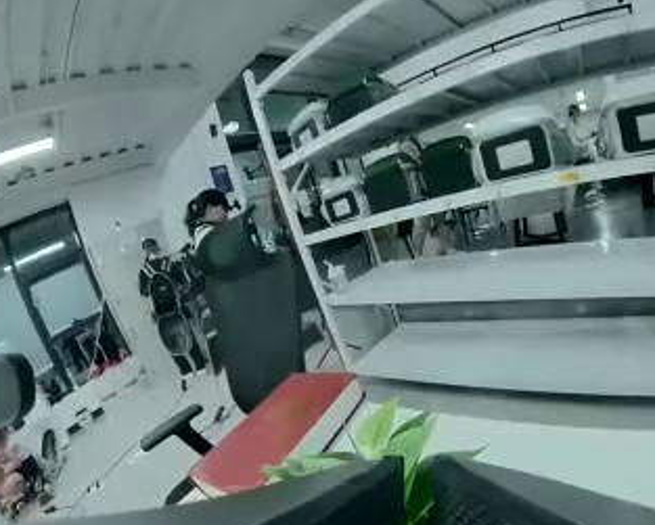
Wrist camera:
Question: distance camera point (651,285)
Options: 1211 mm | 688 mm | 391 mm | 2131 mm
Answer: 688 mm

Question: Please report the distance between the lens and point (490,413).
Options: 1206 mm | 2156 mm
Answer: 1206 mm

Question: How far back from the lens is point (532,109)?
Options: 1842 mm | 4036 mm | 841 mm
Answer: 841 mm

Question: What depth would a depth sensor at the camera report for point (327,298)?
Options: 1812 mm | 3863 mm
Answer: 1812 mm

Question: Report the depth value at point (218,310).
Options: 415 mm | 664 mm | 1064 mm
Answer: 1064 mm

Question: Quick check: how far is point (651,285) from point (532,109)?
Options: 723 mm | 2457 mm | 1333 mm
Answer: 723 mm

